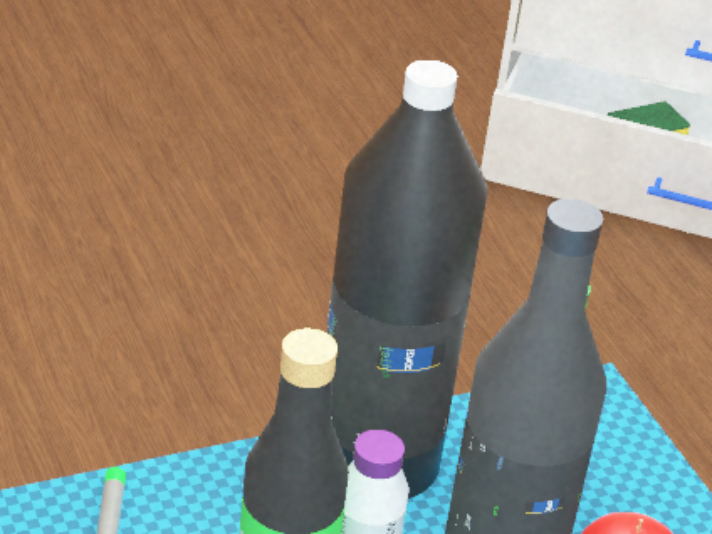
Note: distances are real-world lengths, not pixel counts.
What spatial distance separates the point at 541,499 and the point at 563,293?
0.454ft

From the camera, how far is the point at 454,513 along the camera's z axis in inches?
43.98

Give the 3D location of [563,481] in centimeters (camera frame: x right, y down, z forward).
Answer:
(12.0, 12.4, 106.7)

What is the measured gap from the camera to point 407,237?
109.1 centimetres

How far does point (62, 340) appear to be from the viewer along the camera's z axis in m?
2.240

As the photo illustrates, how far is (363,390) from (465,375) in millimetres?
1101

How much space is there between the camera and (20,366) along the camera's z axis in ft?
7.198

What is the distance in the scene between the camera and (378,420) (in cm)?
118.3

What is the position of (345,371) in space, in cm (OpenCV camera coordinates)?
(-0.7, 6.7, 117.3)

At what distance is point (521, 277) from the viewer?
242.8 cm

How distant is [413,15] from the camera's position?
294.4 centimetres

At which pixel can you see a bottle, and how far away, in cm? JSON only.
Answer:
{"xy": [293, 513], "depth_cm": 102.8}

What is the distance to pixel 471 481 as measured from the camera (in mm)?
1085
